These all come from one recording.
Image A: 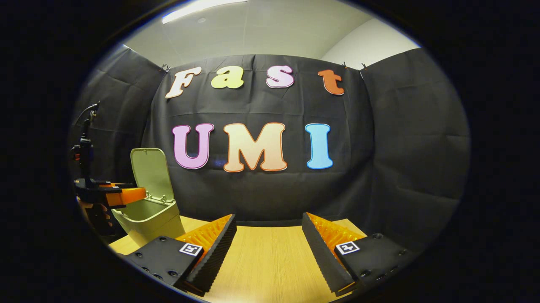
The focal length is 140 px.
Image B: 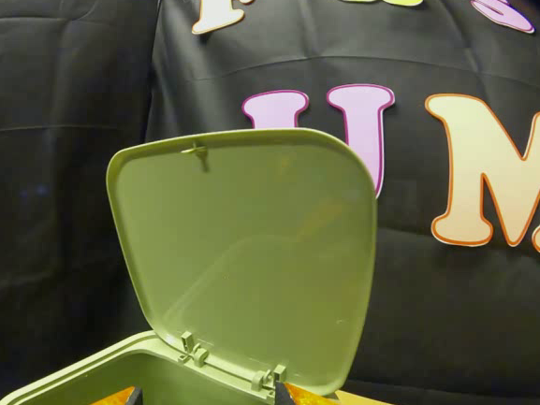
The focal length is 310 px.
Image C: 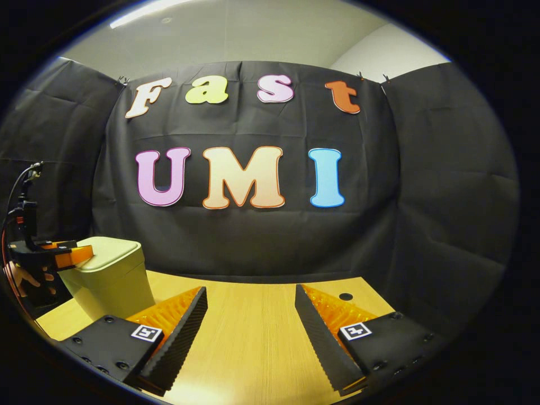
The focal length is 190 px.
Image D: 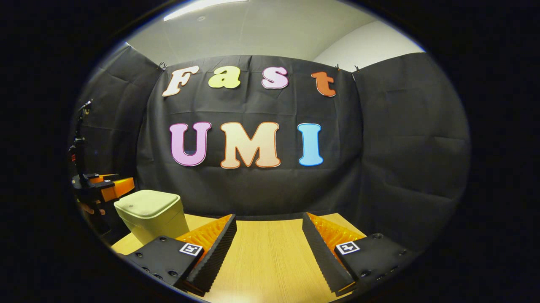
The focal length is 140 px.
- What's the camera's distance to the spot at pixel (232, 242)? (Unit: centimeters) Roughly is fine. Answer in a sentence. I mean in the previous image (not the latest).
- Looking through the camera, the spot at pixel (232, 242) is about 81 centimeters away.
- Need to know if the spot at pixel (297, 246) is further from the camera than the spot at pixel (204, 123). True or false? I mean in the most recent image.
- false
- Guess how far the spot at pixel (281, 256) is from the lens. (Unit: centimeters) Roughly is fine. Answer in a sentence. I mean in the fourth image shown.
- The spot at pixel (281, 256) sits 41 centimeters from the camera.
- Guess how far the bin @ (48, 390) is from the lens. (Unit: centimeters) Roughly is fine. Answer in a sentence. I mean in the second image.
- The estimated depth of the bin @ (48, 390) from the camera is 15 centimeters.
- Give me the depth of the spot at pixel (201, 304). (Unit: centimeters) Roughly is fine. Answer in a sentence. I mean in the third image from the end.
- The z-distance from the camera to the spot at pixel (201, 304) is 24 centimeters.
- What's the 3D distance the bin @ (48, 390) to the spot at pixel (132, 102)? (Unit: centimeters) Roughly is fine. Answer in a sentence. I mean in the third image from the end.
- The distance of the bin @ (48, 390) from the spot at pixel (132, 102) is about 92 centimeters.
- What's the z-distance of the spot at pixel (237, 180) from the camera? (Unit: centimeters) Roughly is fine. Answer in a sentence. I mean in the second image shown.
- Seen from the camera, the spot at pixel (237, 180) lies at a depth of 20 centimeters.
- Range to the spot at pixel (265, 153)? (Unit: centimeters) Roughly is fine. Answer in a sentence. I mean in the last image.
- The spot at pixel (265, 153) appears at a camera distance of 84 centimeters.
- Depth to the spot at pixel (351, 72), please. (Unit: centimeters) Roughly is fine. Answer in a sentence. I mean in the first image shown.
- From where the picture was taken, the spot at pixel (351, 72) is about 87 centimeters away.
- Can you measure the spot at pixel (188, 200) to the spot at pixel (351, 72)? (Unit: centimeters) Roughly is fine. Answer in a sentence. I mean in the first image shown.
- The actual distance between the spot at pixel (188, 200) and the spot at pixel (351, 72) is close to 191 centimeters.
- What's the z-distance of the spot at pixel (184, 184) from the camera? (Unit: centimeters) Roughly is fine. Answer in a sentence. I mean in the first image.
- The spot at pixel (184, 184) appears at a camera distance of 84 centimeters.
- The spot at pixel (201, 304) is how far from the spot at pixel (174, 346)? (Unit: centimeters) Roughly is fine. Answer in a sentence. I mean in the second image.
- The segment joining the spot at pixel (174, 346) and the spot at pixel (201, 304) has a length of 7 centimeters.
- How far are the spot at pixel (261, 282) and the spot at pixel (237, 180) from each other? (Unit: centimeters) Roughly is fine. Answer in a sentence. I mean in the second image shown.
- Measured point to point, the spot at pixel (261, 282) and the spot at pixel (237, 180) are 8 centimeters apart.
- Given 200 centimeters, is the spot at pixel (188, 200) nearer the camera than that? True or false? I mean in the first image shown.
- true
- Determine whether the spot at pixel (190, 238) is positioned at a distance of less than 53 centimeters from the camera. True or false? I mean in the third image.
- false
